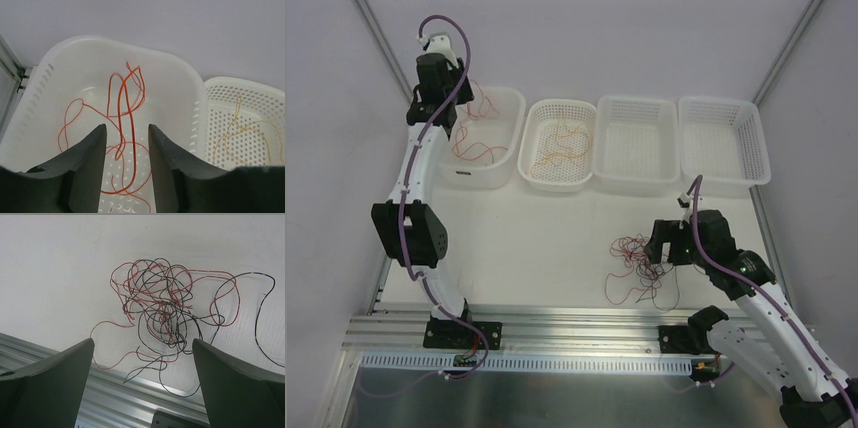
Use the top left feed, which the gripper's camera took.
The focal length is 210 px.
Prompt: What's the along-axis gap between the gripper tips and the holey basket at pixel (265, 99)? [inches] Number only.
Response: 8.9

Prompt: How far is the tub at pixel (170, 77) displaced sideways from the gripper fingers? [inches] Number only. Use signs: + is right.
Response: 3.3

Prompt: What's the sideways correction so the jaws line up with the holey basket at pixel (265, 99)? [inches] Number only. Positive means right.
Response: 12.1

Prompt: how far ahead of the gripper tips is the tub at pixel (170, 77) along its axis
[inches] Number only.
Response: 8.6

